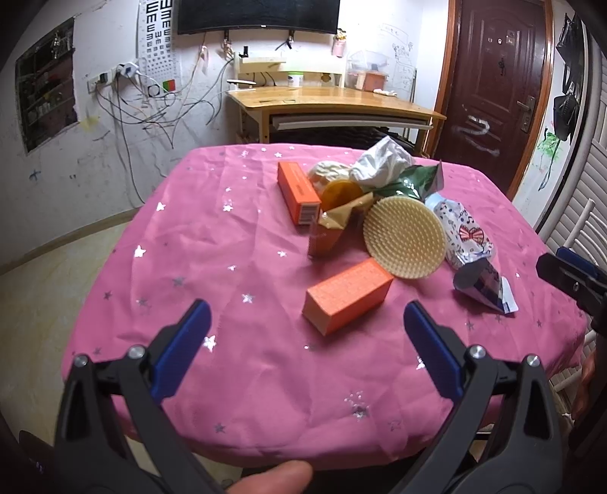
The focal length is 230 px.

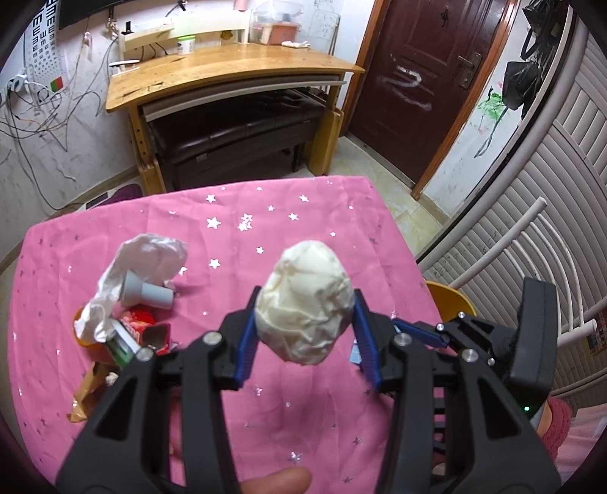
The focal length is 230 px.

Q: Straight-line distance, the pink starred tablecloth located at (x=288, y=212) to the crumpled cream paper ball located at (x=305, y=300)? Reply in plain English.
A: Straight-line distance, the pink starred tablecloth located at (x=288, y=212) to the crumpled cream paper ball located at (x=305, y=300): 18.8 centimeters.
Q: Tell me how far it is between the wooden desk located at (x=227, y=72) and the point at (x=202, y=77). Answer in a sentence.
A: The wooden desk located at (x=227, y=72) and the point at (x=202, y=77) sit about 9.3 centimeters from each other.
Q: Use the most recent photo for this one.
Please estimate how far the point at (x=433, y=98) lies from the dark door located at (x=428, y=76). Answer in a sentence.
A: Taking depth into account, the point at (x=433, y=98) and the dark door located at (x=428, y=76) are 15.9 centimeters apart.
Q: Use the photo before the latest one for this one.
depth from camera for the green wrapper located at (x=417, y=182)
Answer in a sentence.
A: Measured from the camera, the green wrapper located at (x=417, y=182) is 20.0 centimeters away.
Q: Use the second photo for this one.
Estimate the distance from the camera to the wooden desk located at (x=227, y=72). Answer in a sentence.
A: The wooden desk located at (x=227, y=72) lies at roughly 59.3 centimeters from the camera.
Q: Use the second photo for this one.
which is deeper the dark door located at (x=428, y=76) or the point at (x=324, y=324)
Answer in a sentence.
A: Given the dark door located at (x=428, y=76) and the point at (x=324, y=324), the farther one from the lens is the dark door located at (x=428, y=76).
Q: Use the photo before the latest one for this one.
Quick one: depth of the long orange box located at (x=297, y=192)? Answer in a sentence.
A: The picture puts the long orange box located at (x=297, y=192) at a depth of 21.3 centimeters.
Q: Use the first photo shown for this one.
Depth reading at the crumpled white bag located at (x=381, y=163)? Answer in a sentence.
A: Measured from the camera, the crumpled white bag located at (x=381, y=163) is 20.1 centimeters away.
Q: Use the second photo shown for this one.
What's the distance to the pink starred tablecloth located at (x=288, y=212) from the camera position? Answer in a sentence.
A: The pink starred tablecloth located at (x=288, y=212) is at a depth of 27.2 centimeters.
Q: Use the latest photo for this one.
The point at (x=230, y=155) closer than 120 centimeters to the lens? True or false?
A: True
